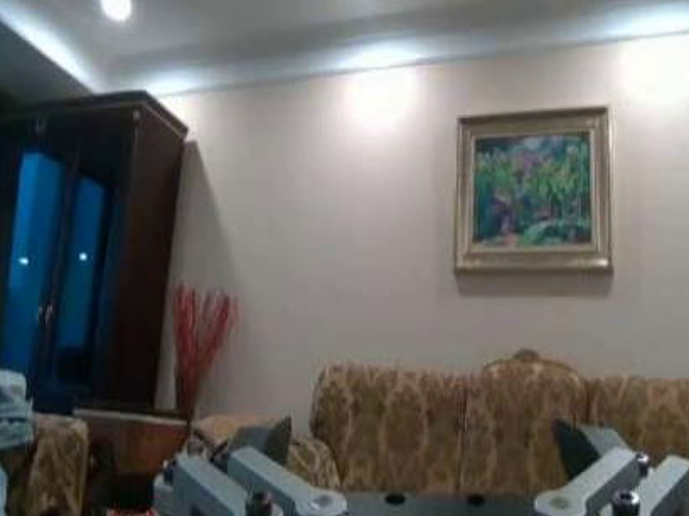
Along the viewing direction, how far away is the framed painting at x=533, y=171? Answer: approx. 109.8 inches
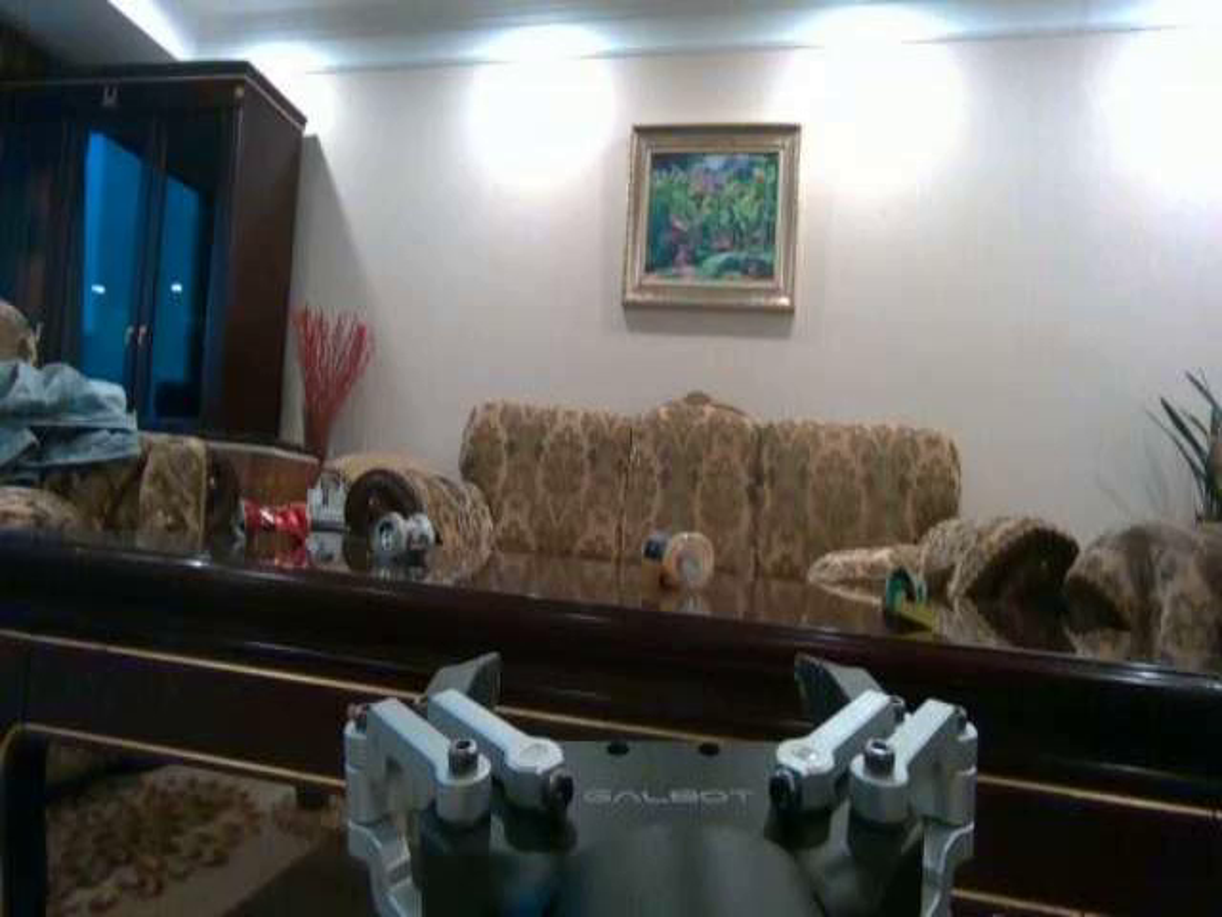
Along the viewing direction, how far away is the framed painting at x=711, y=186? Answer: approx. 110.5 inches
